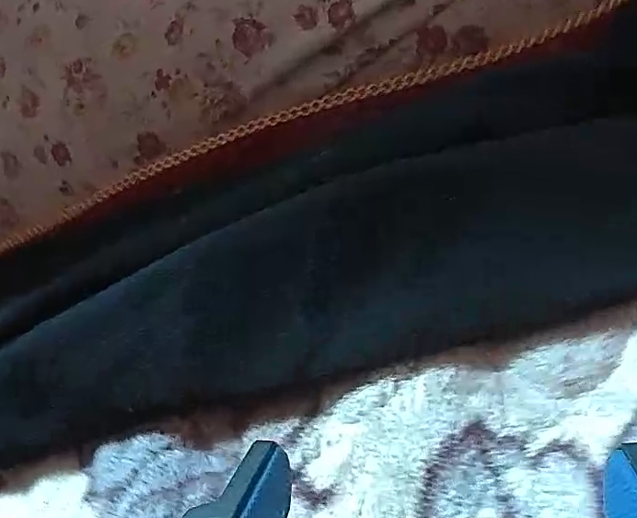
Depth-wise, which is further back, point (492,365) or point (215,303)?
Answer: It's point (215,303).
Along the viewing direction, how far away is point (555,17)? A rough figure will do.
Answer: Looks like 32 cm.
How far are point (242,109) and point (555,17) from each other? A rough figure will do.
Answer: About 22 cm.
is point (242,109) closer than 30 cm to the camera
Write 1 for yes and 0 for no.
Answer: 0
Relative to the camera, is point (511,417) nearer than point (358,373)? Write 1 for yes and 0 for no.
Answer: 1
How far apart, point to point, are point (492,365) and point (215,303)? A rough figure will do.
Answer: Straight line: 10 cm.
